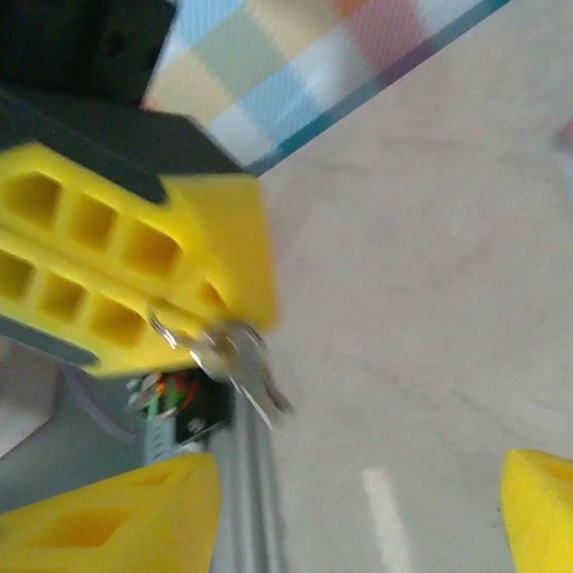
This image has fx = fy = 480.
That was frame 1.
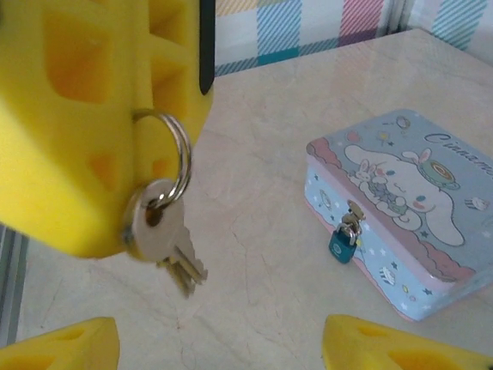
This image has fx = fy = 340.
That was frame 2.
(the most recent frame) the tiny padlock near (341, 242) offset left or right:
right by 0.12 m
